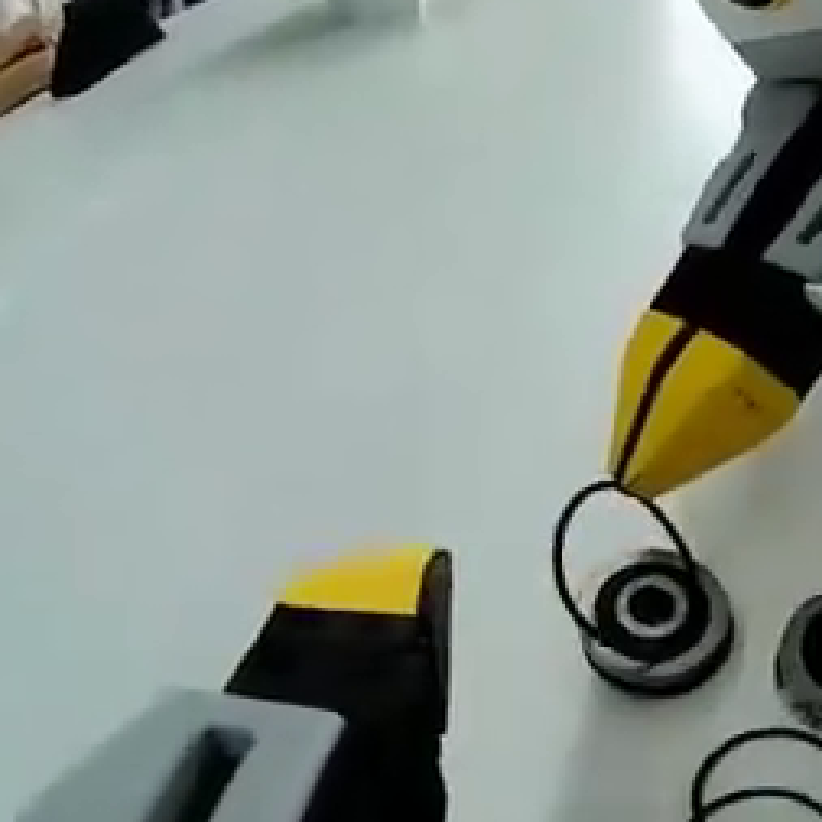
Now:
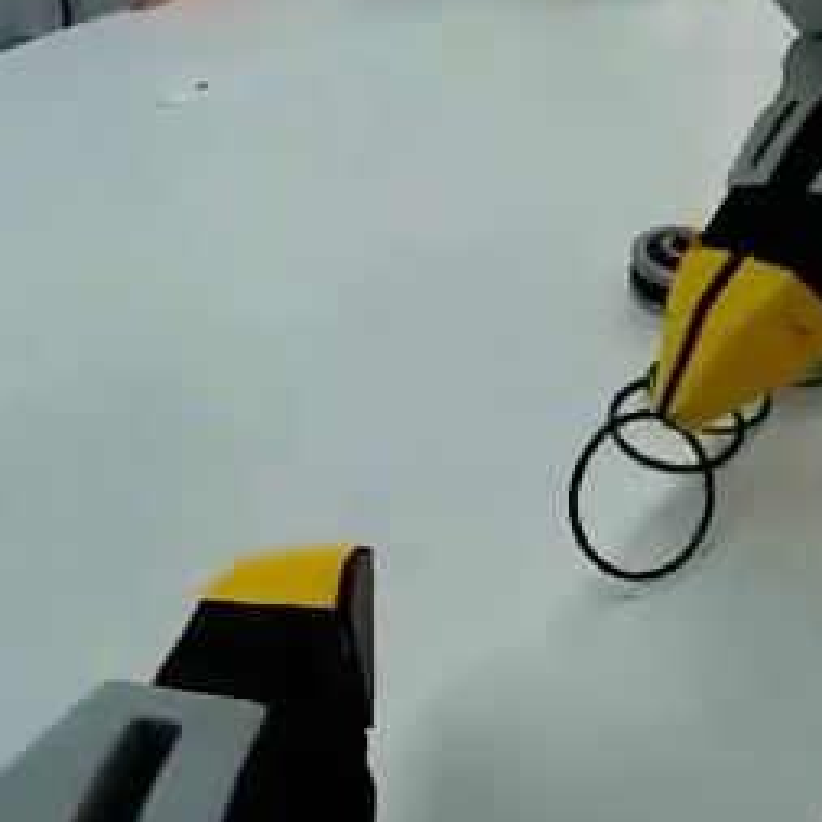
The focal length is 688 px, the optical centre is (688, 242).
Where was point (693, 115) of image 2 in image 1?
[521, 246]
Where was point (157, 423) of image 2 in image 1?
out of view
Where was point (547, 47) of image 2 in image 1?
[301, 169]
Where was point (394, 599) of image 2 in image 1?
out of view
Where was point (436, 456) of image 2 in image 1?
out of view
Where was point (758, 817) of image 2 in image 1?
out of view
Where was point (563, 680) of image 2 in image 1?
out of view
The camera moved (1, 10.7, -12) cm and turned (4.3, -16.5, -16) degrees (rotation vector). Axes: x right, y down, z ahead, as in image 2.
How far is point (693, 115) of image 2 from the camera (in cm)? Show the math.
Match in image 1: (521, 246)
Lens distortion: small
Corrected for the turn = (521, 246) rotated by (-4.3, 16.5, 16) degrees = (718, 279)
Disparity in y = 279 - 115 = 164 px
Pixels from centre = 279 - 242 = 37 px
Depth = (focal length · move down - pixels from centre · move ahead) / disparity = (688 · 10.7 - 37 · (-12)) / 164 = (7361.6 - (-444)) / 164 = 7805.6 / 164 = 47.6 cm
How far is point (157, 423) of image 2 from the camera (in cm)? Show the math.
Match in image 1: out of view, so can't triangulate
Estimated depth ≈ 18.1 cm
